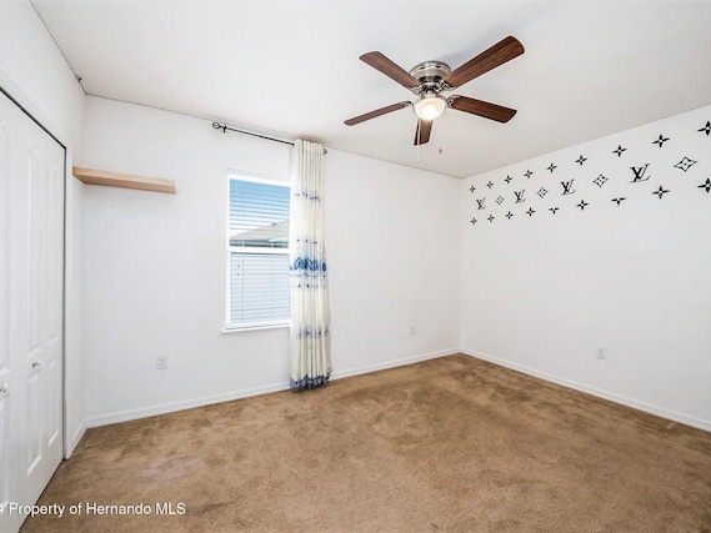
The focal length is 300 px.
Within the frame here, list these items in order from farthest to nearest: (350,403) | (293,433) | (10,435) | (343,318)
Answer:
1. (343,318)
2. (350,403)
3. (293,433)
4. (10,435)

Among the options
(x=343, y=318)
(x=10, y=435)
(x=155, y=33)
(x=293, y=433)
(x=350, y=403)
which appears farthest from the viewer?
(x=343, y=318)

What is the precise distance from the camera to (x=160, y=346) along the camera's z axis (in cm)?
256

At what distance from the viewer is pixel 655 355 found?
265cm

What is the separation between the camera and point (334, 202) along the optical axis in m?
3.38

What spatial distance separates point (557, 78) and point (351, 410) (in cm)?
306

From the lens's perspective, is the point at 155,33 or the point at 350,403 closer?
the point at 155,33

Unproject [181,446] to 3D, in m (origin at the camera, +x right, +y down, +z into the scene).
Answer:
(-1.24, 1.29, 2.13)

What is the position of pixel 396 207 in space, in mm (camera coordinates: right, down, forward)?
(540, -765, 3858)

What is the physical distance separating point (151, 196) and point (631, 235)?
14.3 feet

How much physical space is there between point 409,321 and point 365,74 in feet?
9.44

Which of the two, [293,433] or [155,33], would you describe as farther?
[293,433]

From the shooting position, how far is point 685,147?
98.6 inches

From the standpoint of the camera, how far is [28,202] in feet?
5.07

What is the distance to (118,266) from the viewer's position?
95.3 inches

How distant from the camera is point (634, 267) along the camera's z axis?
2.78 m

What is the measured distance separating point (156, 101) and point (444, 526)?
3.50 m

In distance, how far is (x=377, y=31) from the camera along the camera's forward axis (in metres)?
1.68

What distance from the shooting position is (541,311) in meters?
3.48

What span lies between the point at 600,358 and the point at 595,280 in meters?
0.80

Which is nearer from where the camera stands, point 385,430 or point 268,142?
point 385,430

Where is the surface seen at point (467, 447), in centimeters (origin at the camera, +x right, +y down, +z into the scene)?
(81, 131, 214)

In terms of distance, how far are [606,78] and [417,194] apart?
2194mm
